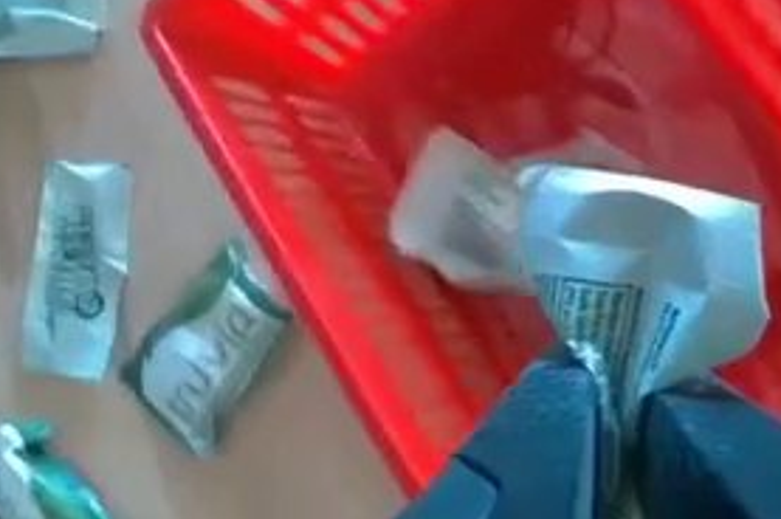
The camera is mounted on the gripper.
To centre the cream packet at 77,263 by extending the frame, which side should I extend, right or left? left
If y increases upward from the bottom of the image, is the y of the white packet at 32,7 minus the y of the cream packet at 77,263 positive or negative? positive
